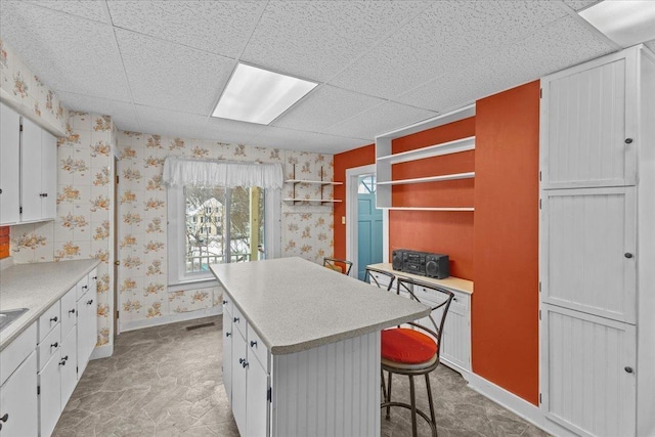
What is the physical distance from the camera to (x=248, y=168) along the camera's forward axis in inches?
167

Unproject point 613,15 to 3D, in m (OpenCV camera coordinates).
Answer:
(1.42, -1.00, 1.45)

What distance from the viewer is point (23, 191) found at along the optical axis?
2096mm

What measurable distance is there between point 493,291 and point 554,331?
46 cm

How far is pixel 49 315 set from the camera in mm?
1740

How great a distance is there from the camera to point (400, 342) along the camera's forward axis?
1.78m

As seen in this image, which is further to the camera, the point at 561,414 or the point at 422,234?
the point at 422,234

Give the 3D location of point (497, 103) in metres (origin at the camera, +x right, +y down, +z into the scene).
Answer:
(1.36, -0.92, 2.33)

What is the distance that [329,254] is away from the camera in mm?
5020

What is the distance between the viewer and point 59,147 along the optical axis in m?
2.77

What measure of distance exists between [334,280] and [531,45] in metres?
1.87

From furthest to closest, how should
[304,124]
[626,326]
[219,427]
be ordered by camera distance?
[304,124]
[219,427]
[626,326]

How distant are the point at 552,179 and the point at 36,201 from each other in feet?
12.6

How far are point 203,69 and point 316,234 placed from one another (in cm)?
326

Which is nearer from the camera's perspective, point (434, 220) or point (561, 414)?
point (561, 414)

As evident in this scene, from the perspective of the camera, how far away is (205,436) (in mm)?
1934

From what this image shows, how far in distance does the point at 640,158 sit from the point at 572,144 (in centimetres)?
33

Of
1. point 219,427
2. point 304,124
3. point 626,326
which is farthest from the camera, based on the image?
point 304,124

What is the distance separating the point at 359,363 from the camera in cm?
141

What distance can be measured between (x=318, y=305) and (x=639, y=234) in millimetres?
1860

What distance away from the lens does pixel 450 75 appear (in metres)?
2.06

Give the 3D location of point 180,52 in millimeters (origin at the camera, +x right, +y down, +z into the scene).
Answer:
(-895, -1011, 1778)

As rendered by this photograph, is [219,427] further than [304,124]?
No
